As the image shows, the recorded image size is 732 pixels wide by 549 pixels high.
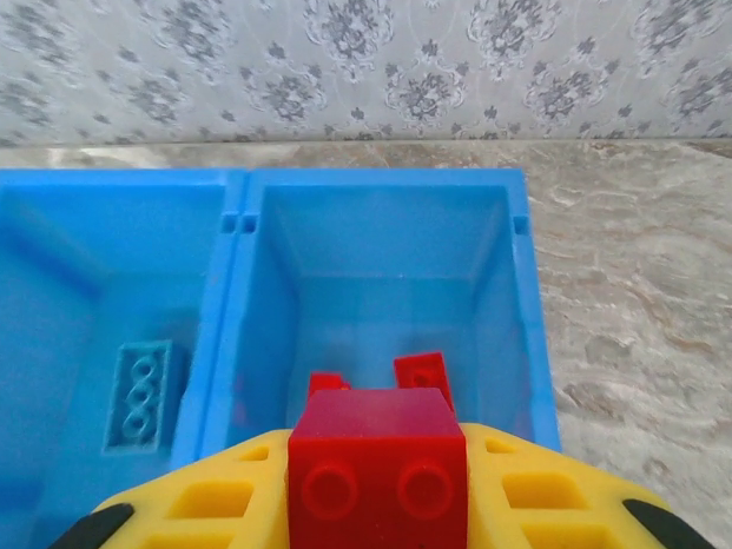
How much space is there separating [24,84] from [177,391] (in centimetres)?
30.1

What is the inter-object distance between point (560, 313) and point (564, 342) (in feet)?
0.07

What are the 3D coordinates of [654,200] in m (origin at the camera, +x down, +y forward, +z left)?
(-0.060, 0.370, -0.235)

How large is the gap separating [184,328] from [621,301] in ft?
1.05

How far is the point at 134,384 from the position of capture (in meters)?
0.28

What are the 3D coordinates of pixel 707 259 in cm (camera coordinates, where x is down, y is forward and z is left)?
(-1.1, 34.5, -26.1)

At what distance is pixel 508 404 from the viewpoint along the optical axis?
23.1 centimetres

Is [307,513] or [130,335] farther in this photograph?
[130,335]

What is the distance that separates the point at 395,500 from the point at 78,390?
12.88 inches

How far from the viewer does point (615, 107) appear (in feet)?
1.28

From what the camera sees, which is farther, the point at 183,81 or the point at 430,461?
the point at 183,81

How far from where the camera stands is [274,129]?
0.42m

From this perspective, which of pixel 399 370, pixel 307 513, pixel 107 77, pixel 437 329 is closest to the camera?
pixel 307 513

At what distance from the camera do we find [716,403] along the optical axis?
0.30m

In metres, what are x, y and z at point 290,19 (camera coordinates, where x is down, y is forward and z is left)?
(-0.182, 0.327, 0.054)

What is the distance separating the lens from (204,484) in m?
0.07

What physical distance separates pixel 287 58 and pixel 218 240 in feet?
0.63

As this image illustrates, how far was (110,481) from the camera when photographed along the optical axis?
0.29 m

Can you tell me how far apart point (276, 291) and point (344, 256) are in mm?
59

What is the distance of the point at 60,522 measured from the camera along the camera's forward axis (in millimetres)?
284

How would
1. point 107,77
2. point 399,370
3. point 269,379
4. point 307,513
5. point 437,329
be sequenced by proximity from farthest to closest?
point 107,77 > point 437,329 > point 399,370 > point 269,379 > point 307,513

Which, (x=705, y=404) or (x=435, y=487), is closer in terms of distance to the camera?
(x=435, y=487)

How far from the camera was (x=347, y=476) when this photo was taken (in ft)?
0.22
